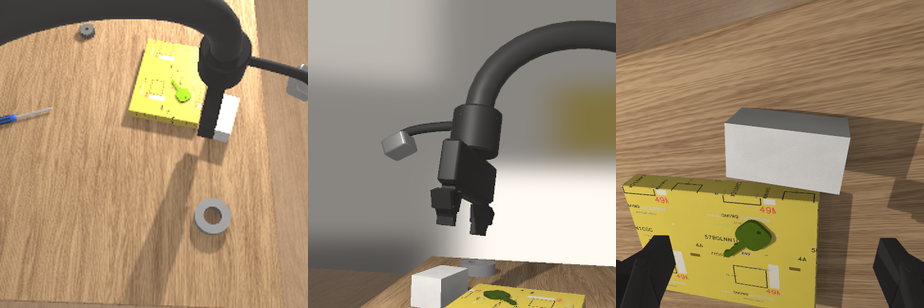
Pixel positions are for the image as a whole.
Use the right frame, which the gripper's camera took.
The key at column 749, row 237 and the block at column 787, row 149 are 10.1 cm apart.
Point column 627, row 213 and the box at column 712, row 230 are 11.7 cm apart.
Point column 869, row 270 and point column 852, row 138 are 13.7 cm apart.
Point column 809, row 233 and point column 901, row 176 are 8.6 cm apart.
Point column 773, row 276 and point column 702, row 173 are 12.0 cm apart.
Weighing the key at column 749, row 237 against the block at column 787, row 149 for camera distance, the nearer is the block.
